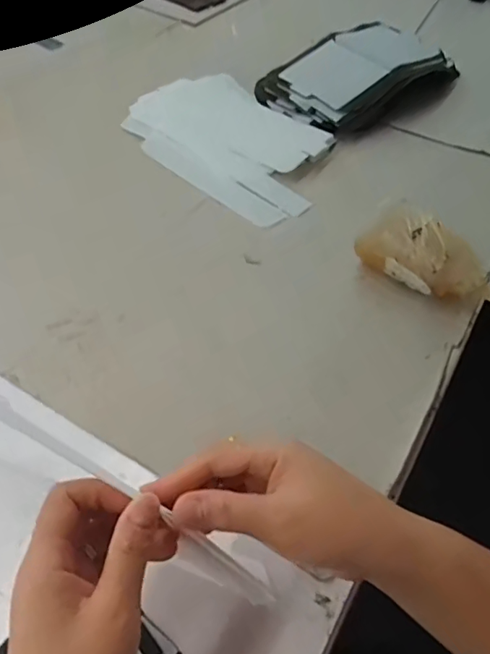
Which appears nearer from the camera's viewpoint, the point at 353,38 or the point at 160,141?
the point at 160,141

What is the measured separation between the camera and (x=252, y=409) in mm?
436

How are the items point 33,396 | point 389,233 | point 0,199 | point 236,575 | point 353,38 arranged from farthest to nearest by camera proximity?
point 353,38, point 0,199, point 389,233, point 33,396, point 236,575

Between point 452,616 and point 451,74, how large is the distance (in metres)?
0.72

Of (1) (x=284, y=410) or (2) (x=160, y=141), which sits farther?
(2) (x=160, y=141)

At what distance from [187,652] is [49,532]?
12.9cm

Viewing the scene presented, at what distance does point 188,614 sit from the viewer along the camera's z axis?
11.88 inches

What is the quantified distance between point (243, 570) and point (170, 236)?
0.33 meters

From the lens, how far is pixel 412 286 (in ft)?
1.49

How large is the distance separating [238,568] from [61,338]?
0.24 m

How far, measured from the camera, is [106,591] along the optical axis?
213mm

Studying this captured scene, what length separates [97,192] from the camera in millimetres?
542

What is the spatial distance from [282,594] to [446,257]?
29.2 cm

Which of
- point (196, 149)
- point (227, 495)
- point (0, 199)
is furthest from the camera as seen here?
point (196, 149)

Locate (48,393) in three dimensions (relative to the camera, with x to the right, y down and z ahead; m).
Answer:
(-0.159, 0.054, 0.400)

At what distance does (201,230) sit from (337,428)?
0.24m

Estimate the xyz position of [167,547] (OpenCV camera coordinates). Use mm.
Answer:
(-41, 117, 263)

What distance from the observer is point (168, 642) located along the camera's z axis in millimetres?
293

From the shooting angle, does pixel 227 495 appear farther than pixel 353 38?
No

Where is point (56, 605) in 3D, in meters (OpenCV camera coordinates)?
(-0.080, 0.118, 0.211)

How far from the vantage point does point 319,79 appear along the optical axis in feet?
2.12

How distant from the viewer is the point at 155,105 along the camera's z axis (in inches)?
25.56

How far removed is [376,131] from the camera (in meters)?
0.64
